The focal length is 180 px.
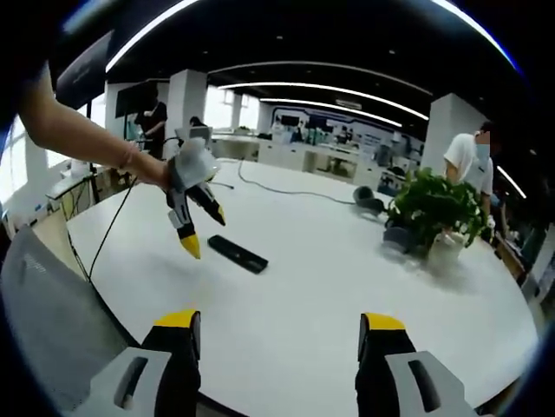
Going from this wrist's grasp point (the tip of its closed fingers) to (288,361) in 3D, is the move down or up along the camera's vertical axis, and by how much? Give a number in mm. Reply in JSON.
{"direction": "down", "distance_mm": 136}

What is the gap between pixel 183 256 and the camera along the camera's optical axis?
0.360 metres

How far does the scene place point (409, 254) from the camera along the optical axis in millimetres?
432

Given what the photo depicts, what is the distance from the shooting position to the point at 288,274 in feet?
1.188

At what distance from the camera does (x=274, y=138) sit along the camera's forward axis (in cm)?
288.1

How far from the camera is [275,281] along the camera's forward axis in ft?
1.114

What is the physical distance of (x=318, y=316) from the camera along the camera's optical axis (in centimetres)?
27.7

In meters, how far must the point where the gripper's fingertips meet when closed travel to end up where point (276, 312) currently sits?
0.177

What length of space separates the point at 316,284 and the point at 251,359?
194 millimetres

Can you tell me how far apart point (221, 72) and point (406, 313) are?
5022mm

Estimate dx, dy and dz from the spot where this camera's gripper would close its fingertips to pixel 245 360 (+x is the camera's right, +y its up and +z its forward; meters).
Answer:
(-0.055, -0.131, 0.070)

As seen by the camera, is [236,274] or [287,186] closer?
[236,274]

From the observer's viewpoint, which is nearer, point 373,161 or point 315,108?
point 373,161

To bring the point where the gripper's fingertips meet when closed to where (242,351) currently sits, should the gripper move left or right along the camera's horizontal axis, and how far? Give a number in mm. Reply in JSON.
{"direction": "left", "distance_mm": 61}

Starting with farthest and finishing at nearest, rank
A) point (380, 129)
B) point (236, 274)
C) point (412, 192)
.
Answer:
point (380, 129), point (412, 192), point (236, 274)

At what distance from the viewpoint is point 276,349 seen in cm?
21.9

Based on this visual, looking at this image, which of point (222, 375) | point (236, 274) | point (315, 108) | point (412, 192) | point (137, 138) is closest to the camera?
point (222, 375)

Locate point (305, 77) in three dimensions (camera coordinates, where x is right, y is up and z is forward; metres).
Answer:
(0.648, 3.411, 3.208)

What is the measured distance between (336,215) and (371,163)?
7.631 feet

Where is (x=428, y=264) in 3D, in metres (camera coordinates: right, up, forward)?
(0.450, -0.119, 0.399)

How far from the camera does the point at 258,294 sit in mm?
309

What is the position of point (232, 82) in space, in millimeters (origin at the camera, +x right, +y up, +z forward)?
(-1168, 3682, 3606)

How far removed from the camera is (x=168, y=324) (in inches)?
3.08

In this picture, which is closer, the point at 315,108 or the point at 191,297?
the point at 191,297

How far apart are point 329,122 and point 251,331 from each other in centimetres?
537.5

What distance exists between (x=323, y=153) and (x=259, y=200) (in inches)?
91.75

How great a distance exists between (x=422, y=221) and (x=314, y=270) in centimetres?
37.8
